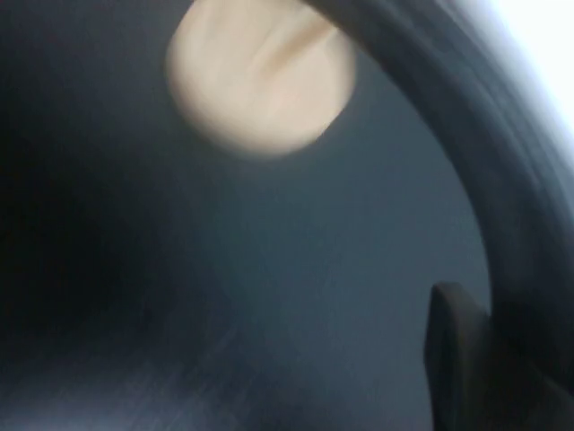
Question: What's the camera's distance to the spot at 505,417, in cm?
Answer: 6.8

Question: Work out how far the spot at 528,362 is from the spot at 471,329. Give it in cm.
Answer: 1.1

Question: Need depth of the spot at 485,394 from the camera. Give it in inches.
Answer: 2.9

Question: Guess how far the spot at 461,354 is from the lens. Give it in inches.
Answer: 3.3

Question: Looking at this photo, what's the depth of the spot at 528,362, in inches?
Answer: 3.3

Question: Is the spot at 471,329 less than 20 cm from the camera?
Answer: Yes

